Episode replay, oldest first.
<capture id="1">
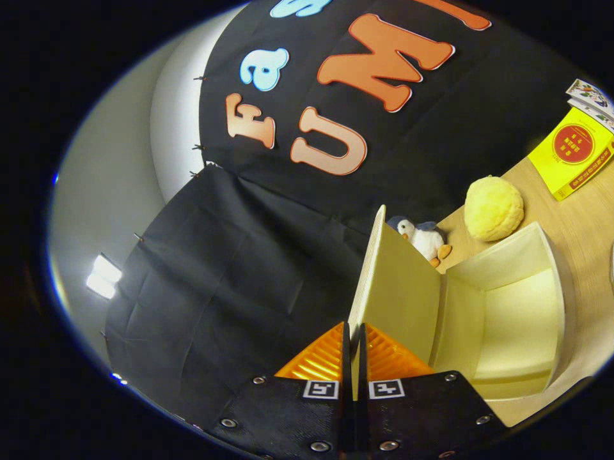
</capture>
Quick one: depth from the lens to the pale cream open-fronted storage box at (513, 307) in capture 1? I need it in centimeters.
21.2 cm, roughly.
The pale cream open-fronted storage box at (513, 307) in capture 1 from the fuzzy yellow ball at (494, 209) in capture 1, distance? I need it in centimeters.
About 23.9 cm apart.
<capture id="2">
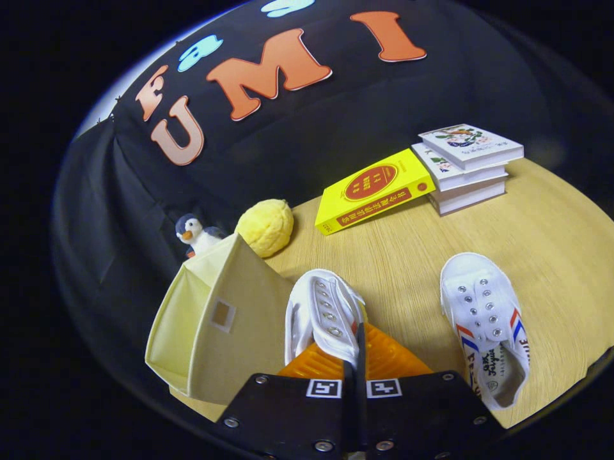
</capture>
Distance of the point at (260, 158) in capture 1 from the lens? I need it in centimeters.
Approximately 100.8 cm.
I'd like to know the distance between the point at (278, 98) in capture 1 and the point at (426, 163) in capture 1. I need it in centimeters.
Estimated: 64.2 cm.
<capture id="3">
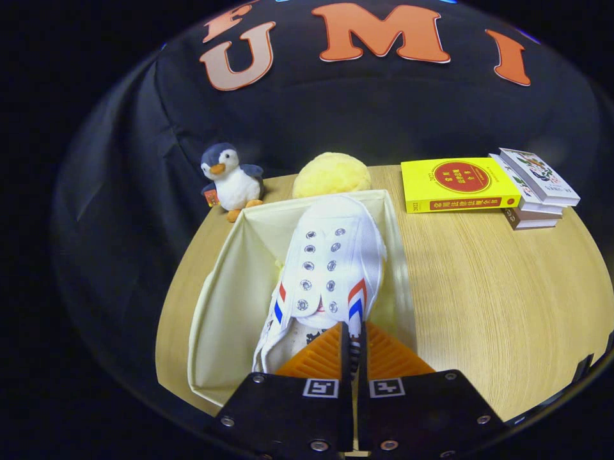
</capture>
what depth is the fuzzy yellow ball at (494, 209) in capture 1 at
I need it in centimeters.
30.6 cm or so.
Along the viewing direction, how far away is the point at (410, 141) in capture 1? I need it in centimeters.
58.9 cm from the camera.
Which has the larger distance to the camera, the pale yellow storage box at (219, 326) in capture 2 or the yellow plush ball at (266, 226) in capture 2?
The yellow plush ball is more distant.
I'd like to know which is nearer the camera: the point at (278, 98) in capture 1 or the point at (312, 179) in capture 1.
The point at (278, 98) in capture 1 is in front.
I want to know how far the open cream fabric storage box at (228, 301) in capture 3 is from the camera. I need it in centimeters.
Somewhere near 22.9 cm.
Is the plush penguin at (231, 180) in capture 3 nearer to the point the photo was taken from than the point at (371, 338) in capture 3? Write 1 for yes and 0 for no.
0
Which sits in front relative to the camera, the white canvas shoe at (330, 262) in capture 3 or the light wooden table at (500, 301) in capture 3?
the white canvas shoe
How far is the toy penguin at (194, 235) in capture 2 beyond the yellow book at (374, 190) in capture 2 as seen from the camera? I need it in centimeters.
22.0 cm behind.
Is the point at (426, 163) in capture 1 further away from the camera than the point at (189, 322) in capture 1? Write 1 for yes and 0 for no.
0
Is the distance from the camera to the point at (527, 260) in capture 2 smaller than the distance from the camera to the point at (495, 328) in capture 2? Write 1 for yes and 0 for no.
0
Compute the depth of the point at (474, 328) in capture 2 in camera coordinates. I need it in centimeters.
Roughly 12.4 cm from the viewpoint.
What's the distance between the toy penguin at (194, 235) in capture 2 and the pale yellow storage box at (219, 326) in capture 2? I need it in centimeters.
Around 51.6 cm, point to point.
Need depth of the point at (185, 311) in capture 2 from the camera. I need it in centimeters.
It's about 32.5 cm away.
